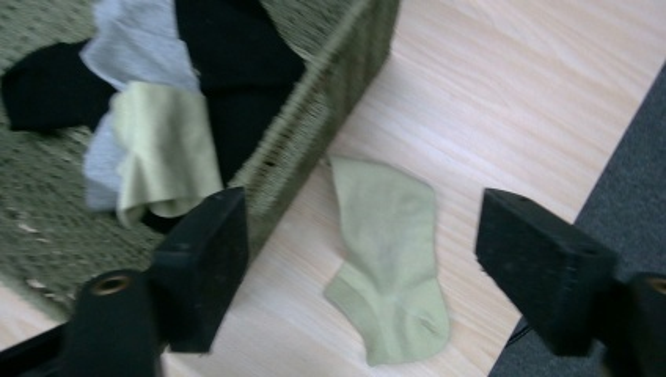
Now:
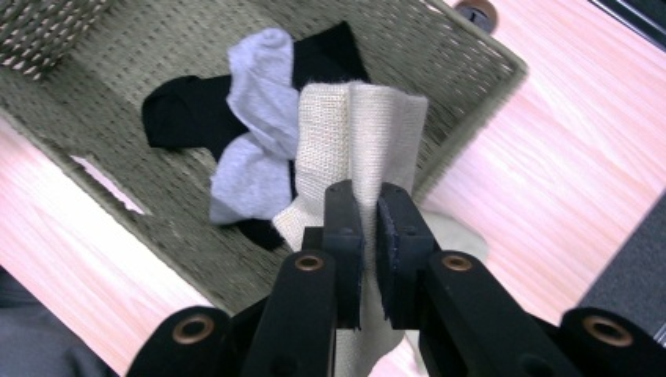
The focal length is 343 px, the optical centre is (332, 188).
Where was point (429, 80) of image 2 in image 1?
[332, 0]
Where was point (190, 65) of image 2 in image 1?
[61, 33]
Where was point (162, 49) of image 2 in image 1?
[26, 19]
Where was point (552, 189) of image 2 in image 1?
[506, 114]
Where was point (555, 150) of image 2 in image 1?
[503, 66]
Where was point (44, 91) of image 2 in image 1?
out of view
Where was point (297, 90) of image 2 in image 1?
[183, 40]
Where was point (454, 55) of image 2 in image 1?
out of view
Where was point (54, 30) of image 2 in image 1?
out of view
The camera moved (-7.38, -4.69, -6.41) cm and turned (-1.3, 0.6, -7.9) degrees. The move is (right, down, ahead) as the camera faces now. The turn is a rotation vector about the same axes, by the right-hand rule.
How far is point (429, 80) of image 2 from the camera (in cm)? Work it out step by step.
Same point in image 1: (332, 0)
Lens distortion: small
Corrected for the turn = (332, 0) rotated by (1.3, -0.6, 7.9) degrees = (355, -9)
Shift in y = -9 - 80 = -89 px
Pixels from centre = -9 - 188 = -197 px
Depth = (focal length · move down - pixels from centre · move ahead) / shift = (343 · (-4.69) - (-197) · (-6.41)) / (-89) = (-1608.67 - 1262.77) / (-89) = -2871.44 / (-89) = 32.3 cm
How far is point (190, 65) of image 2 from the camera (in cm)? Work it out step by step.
Same point in image 1: (61, 33)
Lens distortion: small
Corrected for the turn = (61, 33) rotated by (1.3, -0.6, 7.9) degrees = (77, -15)
Shift in x = 77 - 190 = -113 px
Pixels from centre = 77 - 332 = -255 px
Depth = (focal length · move right - pixels from centre · move ahead) / shift = (343 · (-7.38) - (-255) · (-6.41)) / (-113) = (-2531.34 - 1634.55) / (-113) = -4165.89 / (-113) = 36.9 cm
